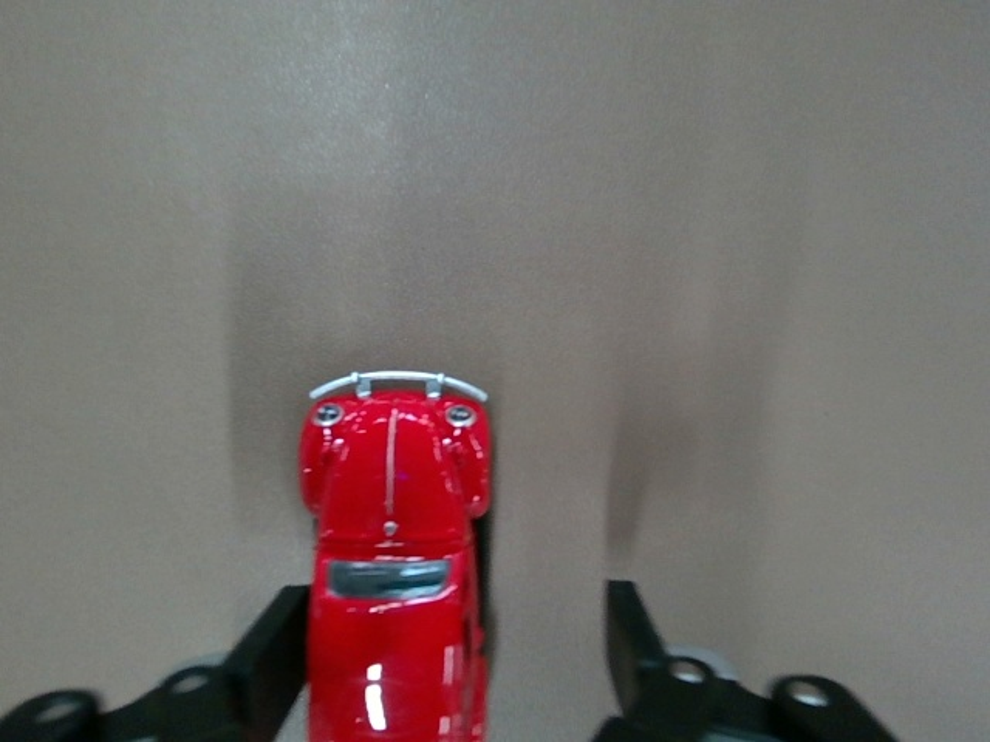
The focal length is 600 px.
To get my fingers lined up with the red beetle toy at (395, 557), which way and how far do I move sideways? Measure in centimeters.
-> Left 1.3 cm.
